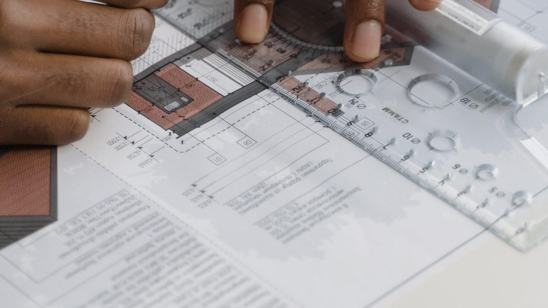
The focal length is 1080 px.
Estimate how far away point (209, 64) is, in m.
0.42
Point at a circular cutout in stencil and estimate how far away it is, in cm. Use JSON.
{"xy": [432, 90], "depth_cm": 39.9}
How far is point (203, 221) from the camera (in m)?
0.35
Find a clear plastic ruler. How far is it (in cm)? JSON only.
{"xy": [378, 90], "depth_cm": 40.0}
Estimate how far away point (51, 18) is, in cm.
37.0
